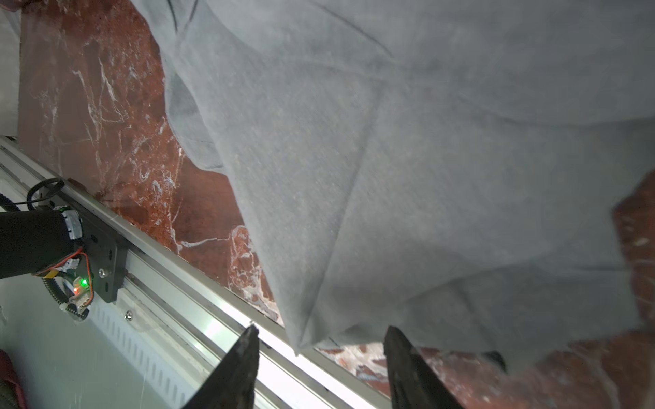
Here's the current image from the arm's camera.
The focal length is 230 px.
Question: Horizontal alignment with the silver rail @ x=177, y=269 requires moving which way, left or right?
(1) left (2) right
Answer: (1) left

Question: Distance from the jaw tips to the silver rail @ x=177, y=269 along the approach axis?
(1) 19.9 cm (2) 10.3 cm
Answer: (2) 10.3 cm

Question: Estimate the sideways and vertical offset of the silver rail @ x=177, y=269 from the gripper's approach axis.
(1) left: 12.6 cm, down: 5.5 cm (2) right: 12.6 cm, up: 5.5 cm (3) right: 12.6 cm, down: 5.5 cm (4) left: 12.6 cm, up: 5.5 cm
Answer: (1) left: 12.6 cm, down: 5.5 cm

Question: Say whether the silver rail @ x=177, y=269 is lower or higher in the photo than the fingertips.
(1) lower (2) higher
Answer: (2) higher

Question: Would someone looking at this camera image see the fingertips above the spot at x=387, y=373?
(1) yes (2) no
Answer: (1) yes

